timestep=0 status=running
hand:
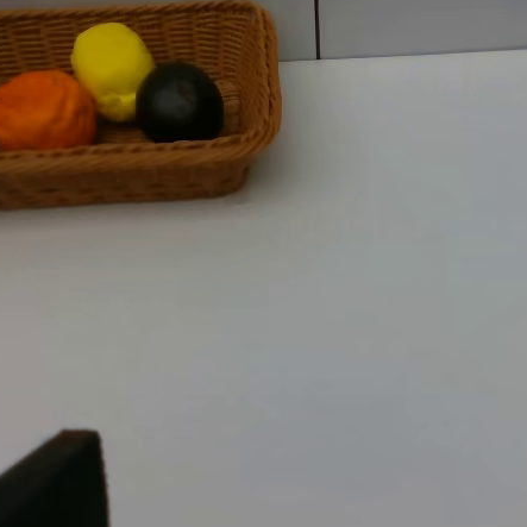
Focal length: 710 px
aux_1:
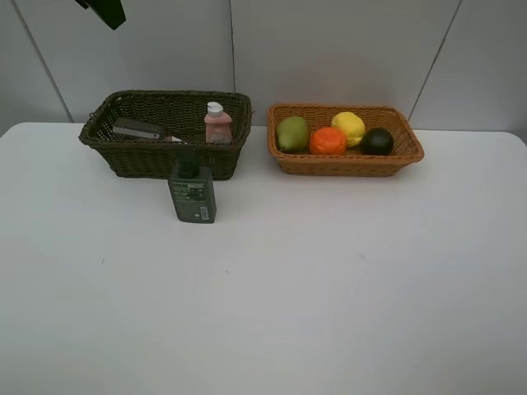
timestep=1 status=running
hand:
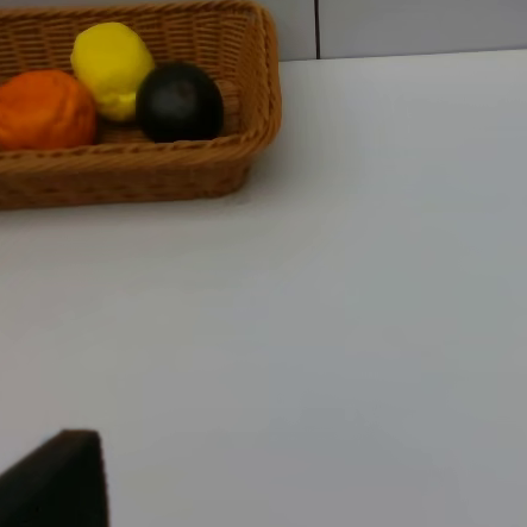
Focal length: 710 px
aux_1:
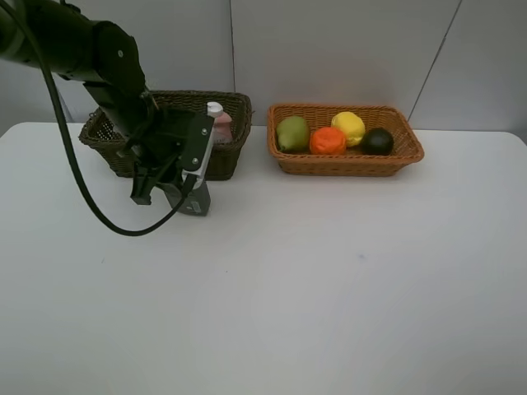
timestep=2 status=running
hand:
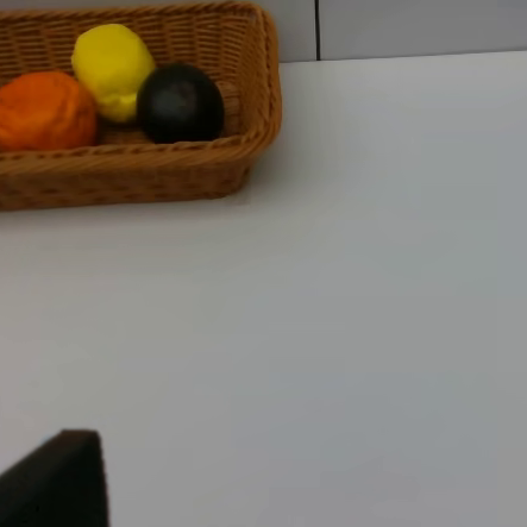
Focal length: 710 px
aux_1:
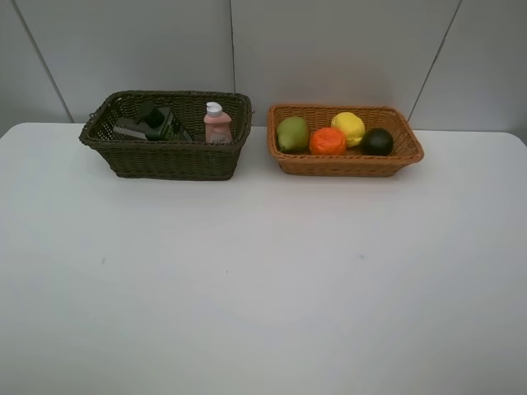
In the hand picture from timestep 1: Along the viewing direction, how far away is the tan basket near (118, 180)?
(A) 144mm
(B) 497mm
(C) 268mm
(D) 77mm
(B) 497mm
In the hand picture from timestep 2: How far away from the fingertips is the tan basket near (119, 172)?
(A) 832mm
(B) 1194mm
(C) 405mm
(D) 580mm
(C) 405mm
